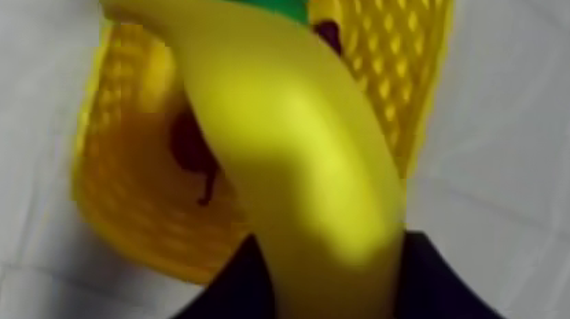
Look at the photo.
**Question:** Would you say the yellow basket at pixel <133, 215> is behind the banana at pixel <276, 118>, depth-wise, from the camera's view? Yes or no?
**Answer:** yes

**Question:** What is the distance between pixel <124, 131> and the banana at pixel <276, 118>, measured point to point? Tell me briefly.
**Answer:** The distance is about 22.7 centimetres.

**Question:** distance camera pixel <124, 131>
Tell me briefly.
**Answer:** 30.6 centimetres, roughly.

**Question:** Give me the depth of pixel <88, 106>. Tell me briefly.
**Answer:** Approximately 23.1 centimetres.

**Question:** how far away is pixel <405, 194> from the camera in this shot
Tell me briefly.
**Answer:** Roughly 39.5 centimetres from the viewpoint.

